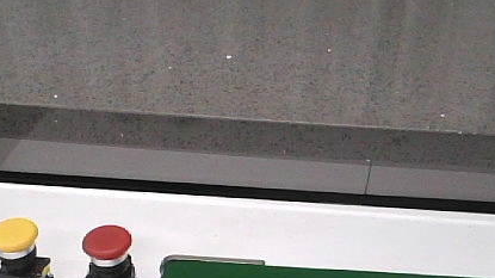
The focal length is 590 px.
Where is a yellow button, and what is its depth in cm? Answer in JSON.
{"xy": [14, 234], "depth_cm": 46.5}
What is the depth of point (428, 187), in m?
0.616
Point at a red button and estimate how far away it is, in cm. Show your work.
Location: (107, 242)
Edge pixels: (82, 242), (131, 242)
Span in pixels = 131 − 82 = 49 px
Real span ≈ 3.8 cm
Distance from the camera = focal length × real span ÷ span in pixels = 590 × 3.8 ÷ 49 = 45.8 cm
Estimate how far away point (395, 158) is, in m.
0.594
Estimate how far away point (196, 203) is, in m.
0.632
